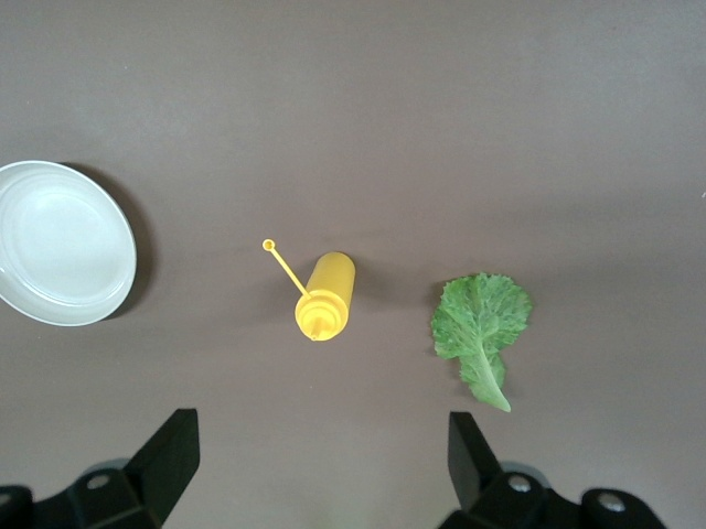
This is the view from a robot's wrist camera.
If a spotlight sweeping sideways lit the green lettuce leaf seen at (480, 332) first and then the yellow squeeze bottle seen at (325, 295), which way was it moving, left or right?
(1) right
(2) left
2
Is pulling the green lettuce leaf seen at (480, 332) to the right in the photo a way to move it away from the yellow squeeze bottle seen at (325, 295)?
(1) yes
(2) no
1
